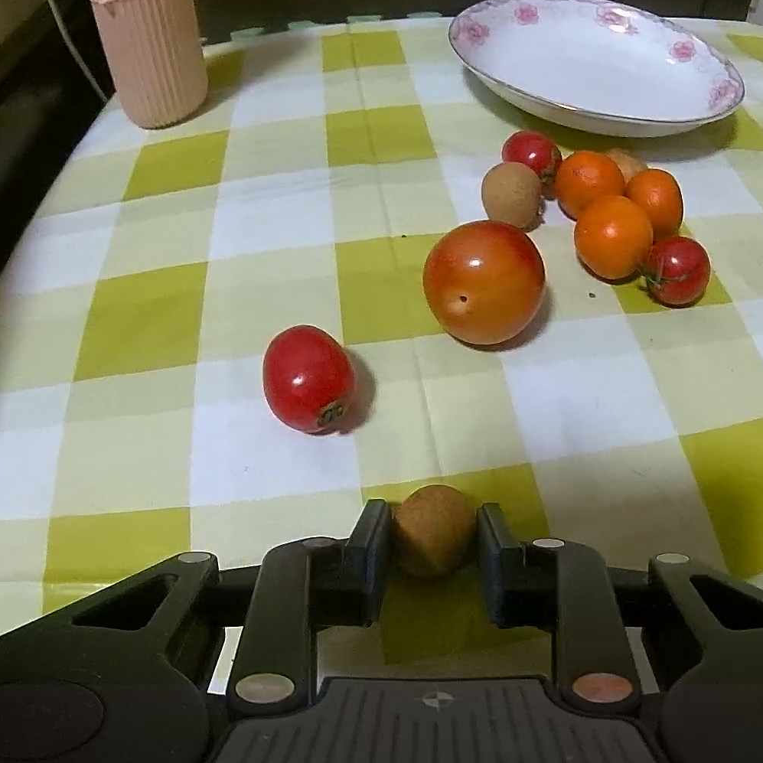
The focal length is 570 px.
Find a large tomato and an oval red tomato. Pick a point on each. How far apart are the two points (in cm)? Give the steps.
Large tomato: at (483, 278), depth ≈ 18.7 cm
Oval red tomato: at (308, 372), depth ≈ 17.3 cm
Offset across the image ≈ 6.3 cm
Depth offset = 18.7 − 17.3 = 1.4 cm
Total distance = √(offset across the image² + depth offset²) = √(6.3² + 1.4²) = 6.5 cm
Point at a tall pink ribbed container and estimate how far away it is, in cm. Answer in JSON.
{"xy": [160, 30], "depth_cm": 24.5}
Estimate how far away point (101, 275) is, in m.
0.228
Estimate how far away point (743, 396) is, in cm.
20.4
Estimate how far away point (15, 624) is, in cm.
14.1
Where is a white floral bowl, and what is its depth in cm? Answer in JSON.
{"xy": [589, 65], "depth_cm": 33.1}
